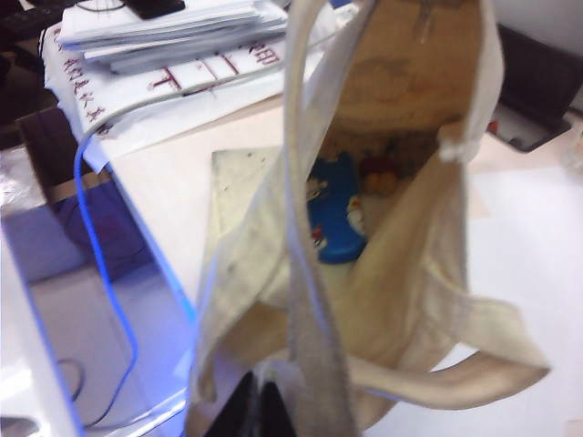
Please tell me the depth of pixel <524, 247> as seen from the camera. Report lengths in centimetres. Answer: 44
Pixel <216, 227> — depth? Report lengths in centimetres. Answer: 46
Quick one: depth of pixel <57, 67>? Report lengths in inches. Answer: 26
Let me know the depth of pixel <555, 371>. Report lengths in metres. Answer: 0.35
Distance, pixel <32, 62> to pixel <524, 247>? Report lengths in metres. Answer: 2.18
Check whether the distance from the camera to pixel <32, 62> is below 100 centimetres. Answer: No.
